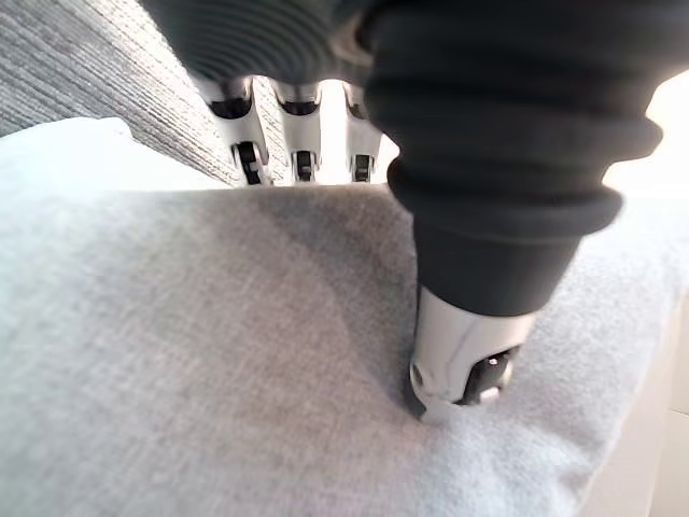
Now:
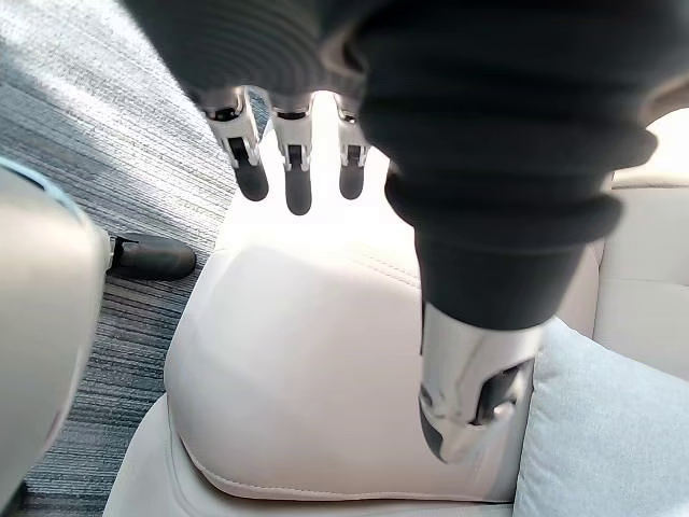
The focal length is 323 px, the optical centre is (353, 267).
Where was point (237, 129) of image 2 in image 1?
moved
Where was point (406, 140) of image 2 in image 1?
on the gripper
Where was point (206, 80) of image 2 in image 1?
on the gripper
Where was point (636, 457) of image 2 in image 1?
out of view
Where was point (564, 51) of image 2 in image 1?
on the gripper
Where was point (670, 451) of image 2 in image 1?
out of view
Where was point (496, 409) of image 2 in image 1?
on the gripper
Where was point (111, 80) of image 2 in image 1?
out of view
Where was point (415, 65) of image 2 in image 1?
on the gripper
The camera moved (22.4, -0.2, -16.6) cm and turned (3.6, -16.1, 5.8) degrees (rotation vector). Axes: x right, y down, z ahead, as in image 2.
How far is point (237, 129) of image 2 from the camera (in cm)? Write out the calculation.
Match in image 1: it moved, so can't triangulate
Depth ≈ 12.7 cm
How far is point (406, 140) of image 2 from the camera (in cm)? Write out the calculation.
Match in image 1: it moves with the camera, so can't triangulate
Depth ≈ 6.3 cm
